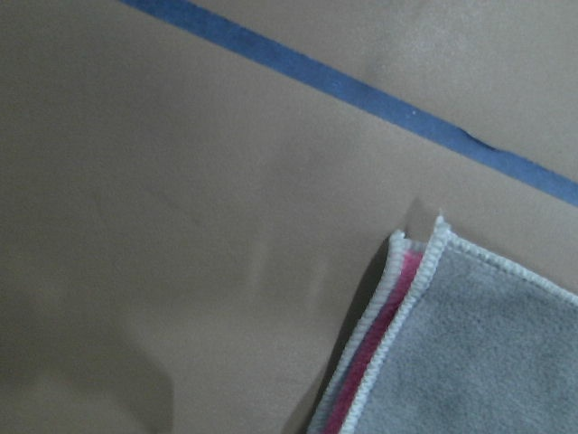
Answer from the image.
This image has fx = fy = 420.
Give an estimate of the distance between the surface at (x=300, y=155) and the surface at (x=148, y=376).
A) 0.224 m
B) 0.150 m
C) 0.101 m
C)
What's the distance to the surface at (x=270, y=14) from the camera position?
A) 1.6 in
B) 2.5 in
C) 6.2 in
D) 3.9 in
C)
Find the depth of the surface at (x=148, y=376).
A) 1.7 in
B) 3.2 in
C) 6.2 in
C)
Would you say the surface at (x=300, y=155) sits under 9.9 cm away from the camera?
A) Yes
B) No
B)
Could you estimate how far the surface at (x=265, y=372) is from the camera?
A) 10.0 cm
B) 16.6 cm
B)
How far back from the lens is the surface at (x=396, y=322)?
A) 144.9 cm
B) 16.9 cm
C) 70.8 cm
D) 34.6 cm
B)
